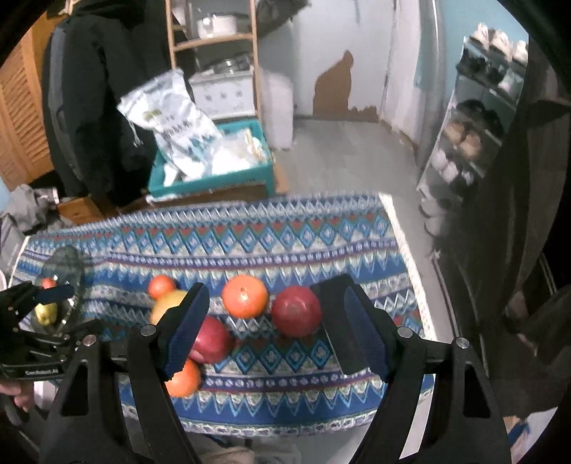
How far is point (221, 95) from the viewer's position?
632 mm

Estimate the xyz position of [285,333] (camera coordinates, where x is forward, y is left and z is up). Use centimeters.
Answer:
(27.4, -1.2, -13.8)

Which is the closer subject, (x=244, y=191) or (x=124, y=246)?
(x=124, y=246)

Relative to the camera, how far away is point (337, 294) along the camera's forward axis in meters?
0.32

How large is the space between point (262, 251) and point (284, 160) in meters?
0.89

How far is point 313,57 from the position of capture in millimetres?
1136

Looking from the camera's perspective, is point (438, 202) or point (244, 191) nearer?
point (244, 191)

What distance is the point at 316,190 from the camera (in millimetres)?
1011

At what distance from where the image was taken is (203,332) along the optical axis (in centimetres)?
23.7

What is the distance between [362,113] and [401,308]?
1684mm

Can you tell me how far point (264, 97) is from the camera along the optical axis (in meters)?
0.95

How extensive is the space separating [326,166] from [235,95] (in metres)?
0.65

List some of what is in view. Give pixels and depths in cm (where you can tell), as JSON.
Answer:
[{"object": "peeling white wall", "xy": [339, 53], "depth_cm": 110.1}, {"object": "wooden shelf", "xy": [214, 41]}]

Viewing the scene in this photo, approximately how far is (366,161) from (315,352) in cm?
116.1

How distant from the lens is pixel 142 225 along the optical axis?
40.1 centimetres

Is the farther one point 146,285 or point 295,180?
point 295,180

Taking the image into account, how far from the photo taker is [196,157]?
22.81 inches

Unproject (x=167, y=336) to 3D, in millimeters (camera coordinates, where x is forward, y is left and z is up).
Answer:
(69, 41, -40)
